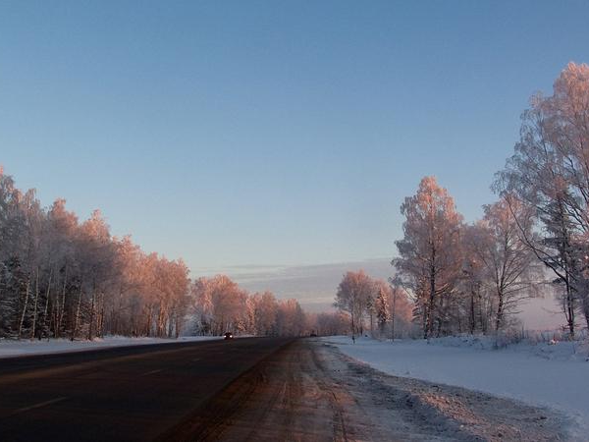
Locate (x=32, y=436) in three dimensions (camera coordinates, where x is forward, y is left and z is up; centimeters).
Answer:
(697, 347, -286)

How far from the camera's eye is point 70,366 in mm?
18715

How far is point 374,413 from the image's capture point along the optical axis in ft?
37.0

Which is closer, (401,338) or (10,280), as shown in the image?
(10,280)

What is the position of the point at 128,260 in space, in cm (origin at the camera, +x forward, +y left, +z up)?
(6556, 2058, -492)

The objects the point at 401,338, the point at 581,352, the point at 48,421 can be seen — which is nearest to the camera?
the point at 48,421

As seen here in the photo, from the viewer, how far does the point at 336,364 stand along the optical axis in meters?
26.3

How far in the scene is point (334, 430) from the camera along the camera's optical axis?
9009 millimetres

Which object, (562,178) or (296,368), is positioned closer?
(296,368)

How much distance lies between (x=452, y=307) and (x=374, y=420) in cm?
5400

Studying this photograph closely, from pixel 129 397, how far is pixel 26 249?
135ft

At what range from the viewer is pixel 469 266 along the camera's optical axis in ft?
178

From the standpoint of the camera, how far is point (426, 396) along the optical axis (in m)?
13.1

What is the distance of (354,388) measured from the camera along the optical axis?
1602 cm

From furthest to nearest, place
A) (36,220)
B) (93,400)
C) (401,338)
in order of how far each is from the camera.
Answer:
(401,338)
(36,220)
(93,400)

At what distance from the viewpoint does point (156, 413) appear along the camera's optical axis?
944cm

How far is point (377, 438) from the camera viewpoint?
8514mm

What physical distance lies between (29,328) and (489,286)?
154 feet

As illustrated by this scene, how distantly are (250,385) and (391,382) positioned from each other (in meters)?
4.77

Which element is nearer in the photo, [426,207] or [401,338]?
[426,207]

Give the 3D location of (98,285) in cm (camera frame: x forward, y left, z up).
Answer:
(5666, 2098, -689)

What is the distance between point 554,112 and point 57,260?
143 ft

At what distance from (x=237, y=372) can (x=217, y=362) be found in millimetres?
5005
